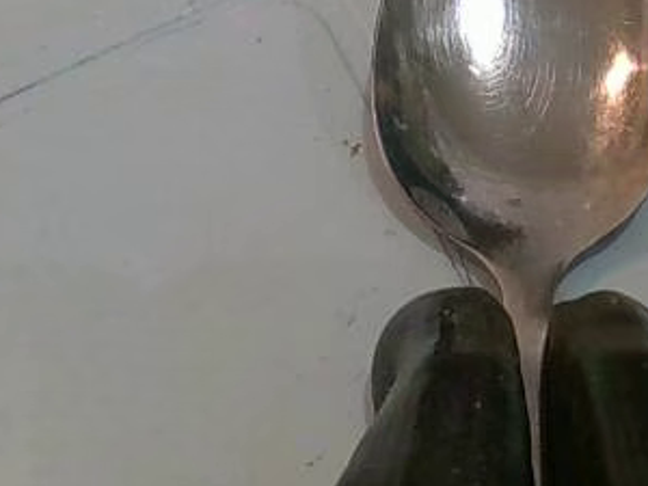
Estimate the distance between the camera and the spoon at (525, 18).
11.4 centimetres.
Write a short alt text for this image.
A shiny metal spoon lies over a pale, marked surface with its handle between two dark gripper fingers.
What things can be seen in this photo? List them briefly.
Metal spoon, two dark gripper fingers, pale surface
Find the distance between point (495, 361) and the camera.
8.0 centimetres.
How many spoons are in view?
There is one spoon in view.
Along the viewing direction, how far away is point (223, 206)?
12.4 centimetres.
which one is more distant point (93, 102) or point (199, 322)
Point (93, 102).
